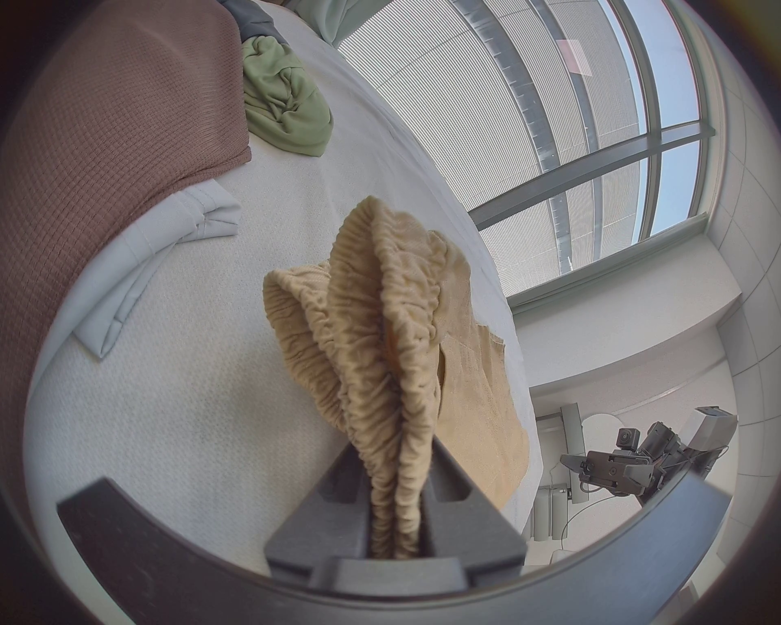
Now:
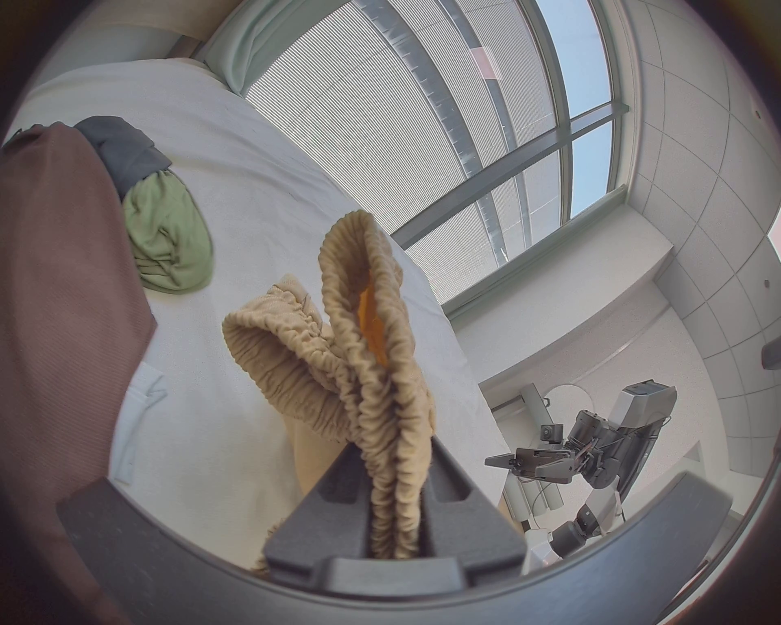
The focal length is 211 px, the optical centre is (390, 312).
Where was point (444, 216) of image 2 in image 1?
[522, 206]
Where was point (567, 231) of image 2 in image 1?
[642, 249]
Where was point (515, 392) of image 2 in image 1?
[556, 408]
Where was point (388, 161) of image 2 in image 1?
[473, 138]
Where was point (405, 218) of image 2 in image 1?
[480, 200]
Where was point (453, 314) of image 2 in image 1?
[513, 311]
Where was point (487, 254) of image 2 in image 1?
[552, 260]
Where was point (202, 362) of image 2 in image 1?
[297, 221]
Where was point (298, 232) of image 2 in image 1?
[398, 166]
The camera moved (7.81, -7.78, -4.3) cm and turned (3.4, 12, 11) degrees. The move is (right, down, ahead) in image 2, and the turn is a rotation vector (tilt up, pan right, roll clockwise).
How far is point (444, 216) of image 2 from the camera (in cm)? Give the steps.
Same point in image 1: (522, 206)
Lens distortion: too large to triangulate
Depth by eye ≈ 137.3 cm
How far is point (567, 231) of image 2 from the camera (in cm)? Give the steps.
Same point in image 1: (642, 249)
Lens distortion: too large to triangulate
Depth by eye ≈ 164.2 cm
